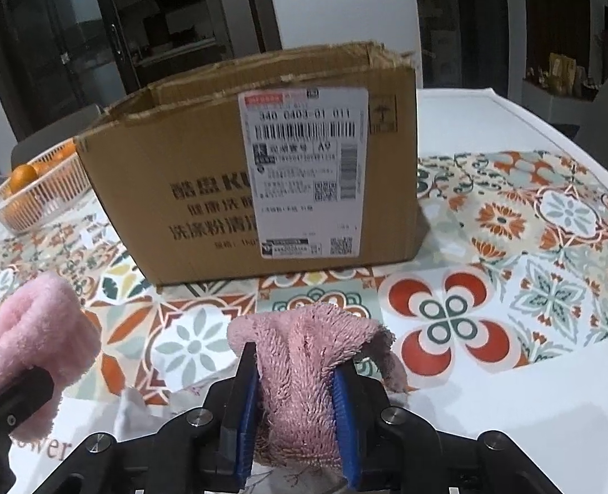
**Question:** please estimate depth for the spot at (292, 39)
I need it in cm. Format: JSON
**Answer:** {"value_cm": 120.1}

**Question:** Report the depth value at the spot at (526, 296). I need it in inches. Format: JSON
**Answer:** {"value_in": 8.4}

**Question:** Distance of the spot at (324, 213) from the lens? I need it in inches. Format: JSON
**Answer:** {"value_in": 9.0}

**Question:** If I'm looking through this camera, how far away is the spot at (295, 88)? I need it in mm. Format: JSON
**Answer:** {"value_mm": 174}

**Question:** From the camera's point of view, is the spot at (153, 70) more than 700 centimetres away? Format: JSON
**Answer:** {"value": false}

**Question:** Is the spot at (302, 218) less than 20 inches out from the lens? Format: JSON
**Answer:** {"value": true}

